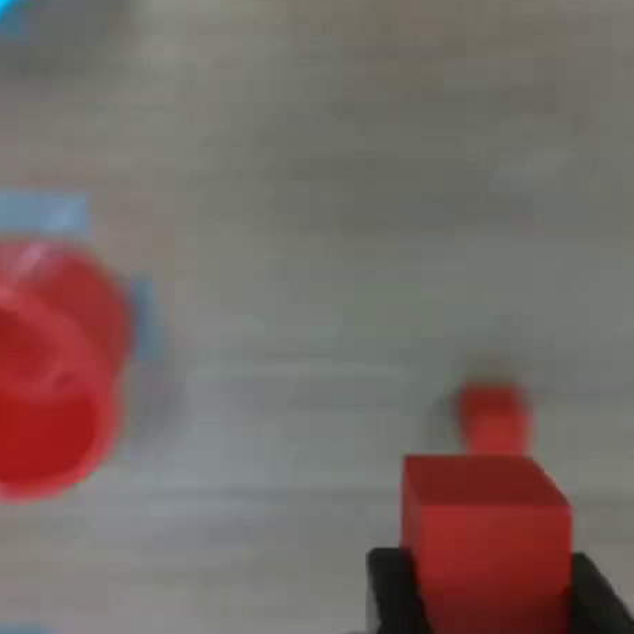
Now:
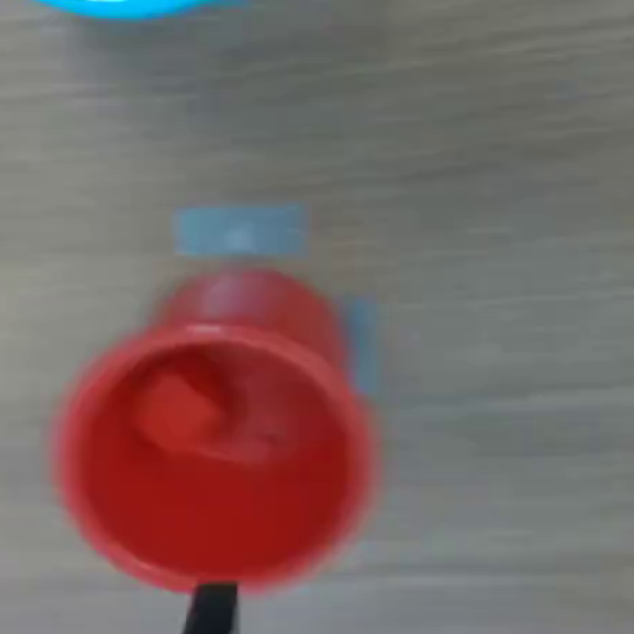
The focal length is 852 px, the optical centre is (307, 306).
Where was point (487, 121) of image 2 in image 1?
[234, 150]
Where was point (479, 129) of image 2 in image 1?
[228, 155]
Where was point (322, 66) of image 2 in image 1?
[99, 92]
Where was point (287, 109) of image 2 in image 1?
[71, 124]
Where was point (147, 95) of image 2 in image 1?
out of view
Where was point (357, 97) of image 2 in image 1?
[128, 120]
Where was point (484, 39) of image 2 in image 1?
[230, 85]
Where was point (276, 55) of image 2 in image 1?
[60, 79]
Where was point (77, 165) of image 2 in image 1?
out of view
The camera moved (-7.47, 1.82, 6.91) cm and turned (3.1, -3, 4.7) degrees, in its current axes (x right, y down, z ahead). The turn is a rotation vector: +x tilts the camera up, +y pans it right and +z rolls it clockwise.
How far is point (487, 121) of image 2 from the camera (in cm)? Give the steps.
In image 1: (234, 150)
Lens distortion: small
Without the rotation = (234, 150) rotated by (-3.1, 3, -4.7) degrees = (269, 202)
Disparity in x = 269 - 487 = -218 px
Pixels from centre = 269 - 307 = -38 px
Depth = (focal length · move right - pixels from centre · move ahead) / disparity = (852 · (-7.47) - (-38) · 6.91) / (-218) = (-6364.44 - (-262.58)) / (-218) = -6101.86 / (-218) = 28.0 cm
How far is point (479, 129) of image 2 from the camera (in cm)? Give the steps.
In image 1: (228, 155)
Lens distortion: small
Without the rotation = (228, 155) rotated by (-3.1, 3, -4.7) degrees = (263, 208)
Disparity in x = 263 - 479 = -216 px
Pixels from centre = 263 - 307 = -44 px
Depth = (focal length · move right - pixels from centre · move ahead) / disparity = (852 · (-7.47) - (-44) · 6.91) / (-216) = (-6364.44 - (-304.04)) / (-216) = -6060.4 / (-216) = 28.1 cm
